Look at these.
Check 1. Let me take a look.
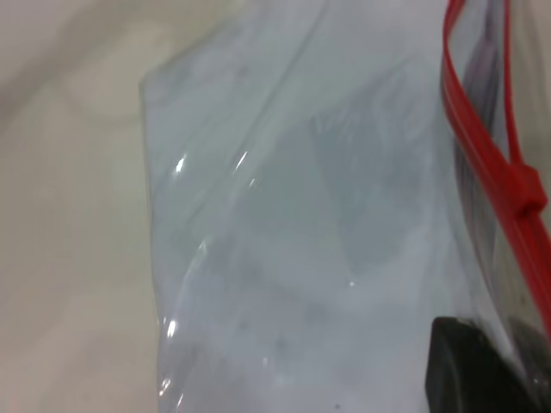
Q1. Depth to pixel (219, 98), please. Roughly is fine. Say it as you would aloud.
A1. thirty-three centimetres

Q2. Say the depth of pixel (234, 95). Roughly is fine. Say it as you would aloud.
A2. thirty-three centimetres

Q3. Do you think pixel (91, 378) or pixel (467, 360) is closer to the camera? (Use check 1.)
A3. pixel (467, 360)

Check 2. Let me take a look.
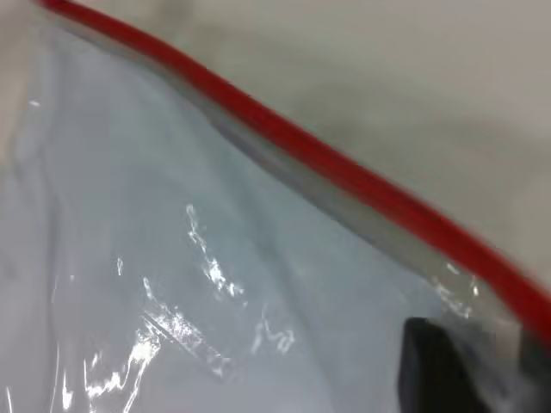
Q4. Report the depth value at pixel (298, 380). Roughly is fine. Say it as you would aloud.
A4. twenty-one centimetres

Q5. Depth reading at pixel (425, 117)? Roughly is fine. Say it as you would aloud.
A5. twenty-three centimetres

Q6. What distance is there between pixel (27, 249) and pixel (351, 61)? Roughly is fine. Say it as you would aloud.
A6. twenty-one centimetres

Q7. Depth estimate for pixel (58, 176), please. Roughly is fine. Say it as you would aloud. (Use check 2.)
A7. thirty-two centimetres

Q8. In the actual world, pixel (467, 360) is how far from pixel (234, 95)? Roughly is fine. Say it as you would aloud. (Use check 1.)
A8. twenty-five centimetres

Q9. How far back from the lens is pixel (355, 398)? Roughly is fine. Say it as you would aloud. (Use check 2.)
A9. twenty centimetres

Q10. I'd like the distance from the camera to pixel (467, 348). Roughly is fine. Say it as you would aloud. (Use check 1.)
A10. eleven centimetres

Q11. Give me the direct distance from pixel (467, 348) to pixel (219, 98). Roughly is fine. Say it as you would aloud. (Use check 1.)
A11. twenty-five centimetres

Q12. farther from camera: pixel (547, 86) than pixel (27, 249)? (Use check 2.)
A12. no

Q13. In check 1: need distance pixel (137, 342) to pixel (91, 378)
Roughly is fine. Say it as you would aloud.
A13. four centimetres

